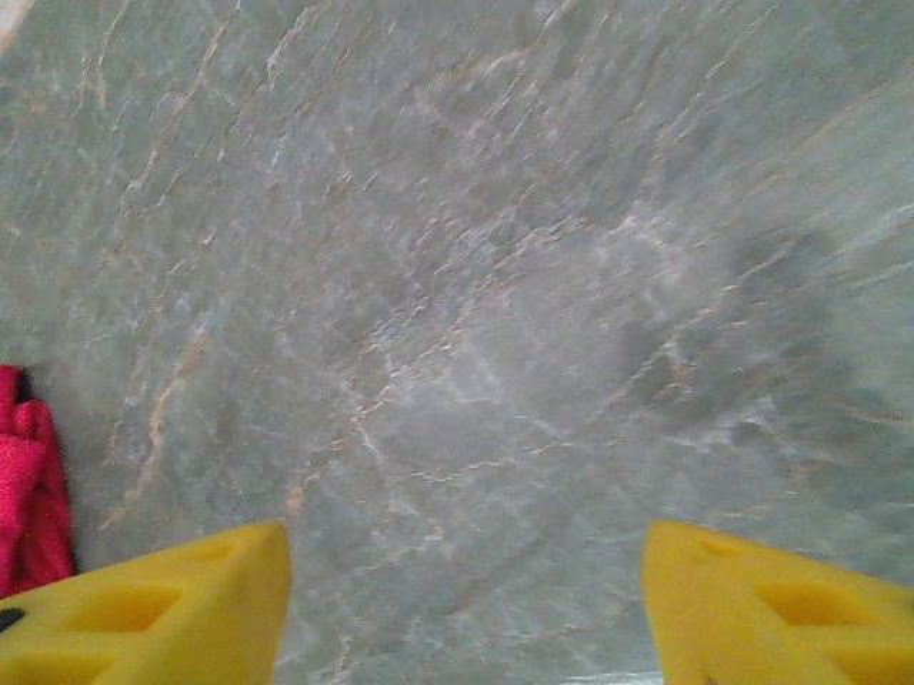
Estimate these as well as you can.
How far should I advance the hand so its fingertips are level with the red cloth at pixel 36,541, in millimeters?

203 millimeters.

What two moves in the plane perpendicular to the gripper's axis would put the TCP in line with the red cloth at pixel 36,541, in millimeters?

Left by 284 millimeters, down by 211 millimeters.

